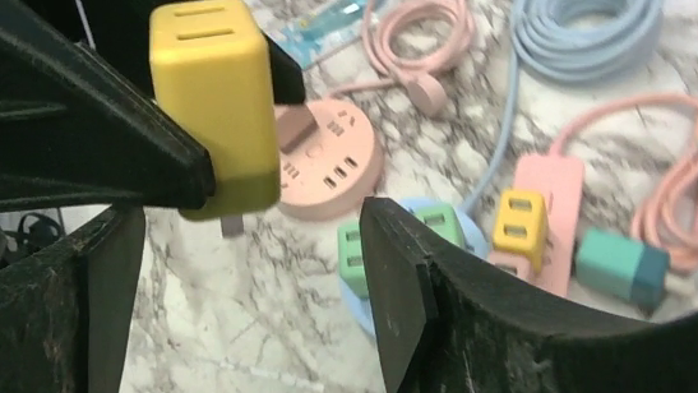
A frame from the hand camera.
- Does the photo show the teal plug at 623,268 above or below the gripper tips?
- The teal plug at 623,268 appears below the gripper tips in the photo.
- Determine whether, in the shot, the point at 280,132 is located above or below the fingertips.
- In the shot, the point at 280,132 is above the fingertips.
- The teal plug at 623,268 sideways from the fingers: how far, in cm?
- 21.0 cm right, roughly.
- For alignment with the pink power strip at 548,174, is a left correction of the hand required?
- no
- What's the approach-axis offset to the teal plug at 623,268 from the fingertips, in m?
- 0.064 m from the fingertips.
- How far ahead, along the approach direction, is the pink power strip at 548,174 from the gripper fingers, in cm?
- 14.5 cm forward.
